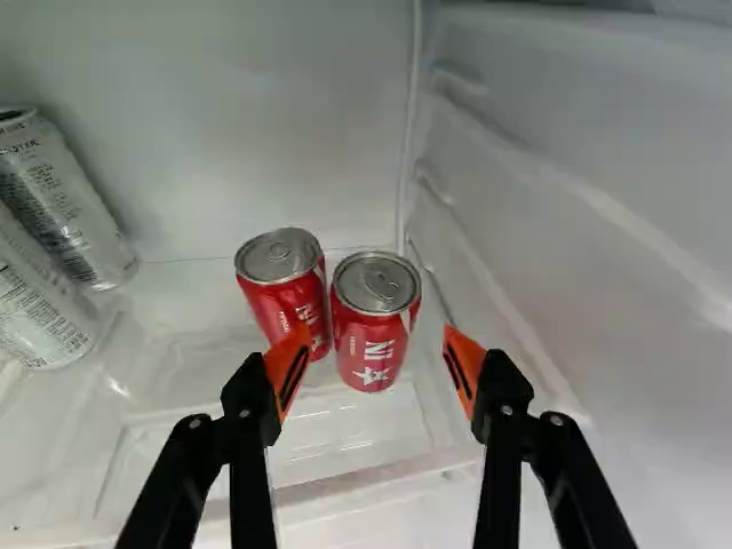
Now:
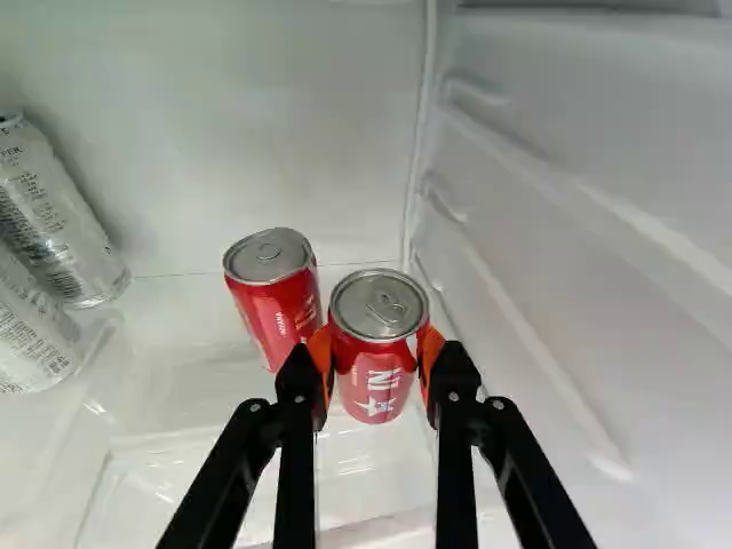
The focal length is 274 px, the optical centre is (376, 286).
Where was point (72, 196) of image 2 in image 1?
[85, 185]
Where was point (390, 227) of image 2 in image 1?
[385, 212]
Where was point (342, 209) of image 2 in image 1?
[338, 196]
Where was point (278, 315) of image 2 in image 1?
moved
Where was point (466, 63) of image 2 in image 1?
[451, 53]
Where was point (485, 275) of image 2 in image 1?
[470, 254]
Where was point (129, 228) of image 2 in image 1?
[137, 216]
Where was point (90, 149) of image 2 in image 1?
[99, 141]
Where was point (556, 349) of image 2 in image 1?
[528, 317]
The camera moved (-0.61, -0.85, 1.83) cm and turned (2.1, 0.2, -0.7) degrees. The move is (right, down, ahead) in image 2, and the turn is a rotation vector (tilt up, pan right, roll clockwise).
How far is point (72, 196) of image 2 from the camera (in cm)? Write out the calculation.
Match in image 1: (85, 185)
Lens distortion: too large to triangulate
Estimated depth ≈ 20.9 cm
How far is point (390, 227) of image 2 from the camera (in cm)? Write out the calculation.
Match in image 1: (385, 212)
Lens distortion: small
Corrected for the turn = (385, 212) rotated by (-2.1, -0.2, 0.7) degrees = (385, 223)
Shift in x = 385 - 390 = -5 px, too small to triangulate
Estimated depth ≈ 33.9 cm
